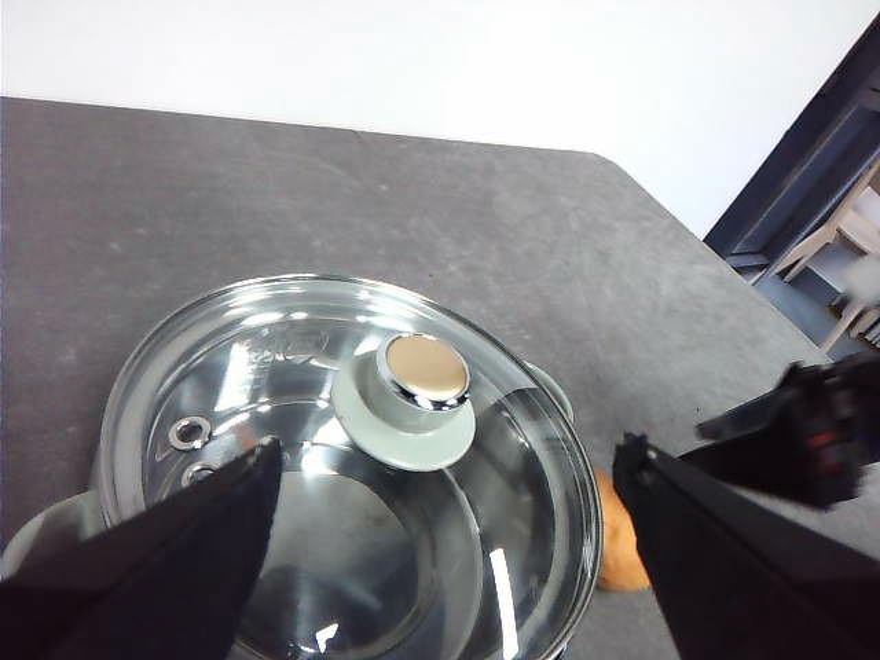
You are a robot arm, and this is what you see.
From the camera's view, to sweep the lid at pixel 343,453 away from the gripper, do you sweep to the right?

no

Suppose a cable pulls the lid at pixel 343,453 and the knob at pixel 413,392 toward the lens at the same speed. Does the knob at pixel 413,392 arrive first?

yes

